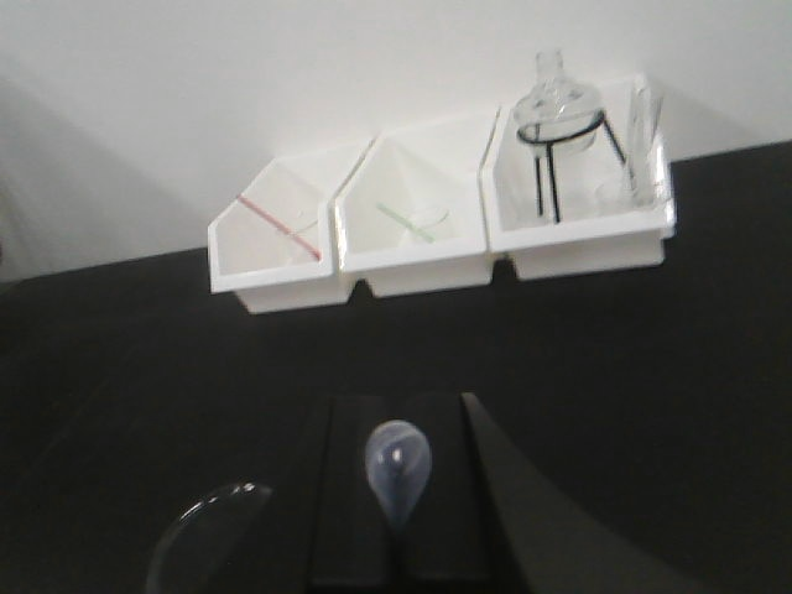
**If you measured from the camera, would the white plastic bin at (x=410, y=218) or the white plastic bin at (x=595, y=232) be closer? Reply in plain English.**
The white plastic bin at (x=595, y=232), by the look of it.

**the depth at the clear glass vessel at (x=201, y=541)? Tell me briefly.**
Roughly 13.3 inches.

